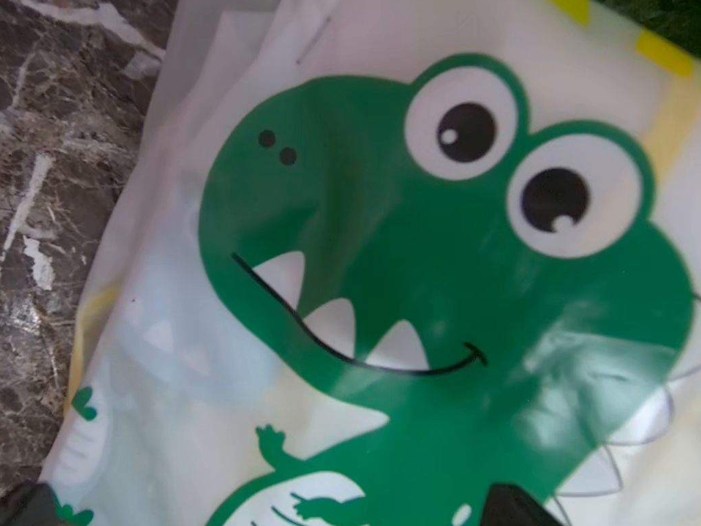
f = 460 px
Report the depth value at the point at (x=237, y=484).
~0.155 metres
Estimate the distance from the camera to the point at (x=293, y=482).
~0.156 metres
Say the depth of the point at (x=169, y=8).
~0.146 metres
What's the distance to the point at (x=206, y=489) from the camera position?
~0.155 metres
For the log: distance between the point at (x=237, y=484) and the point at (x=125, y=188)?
~0.105 metres
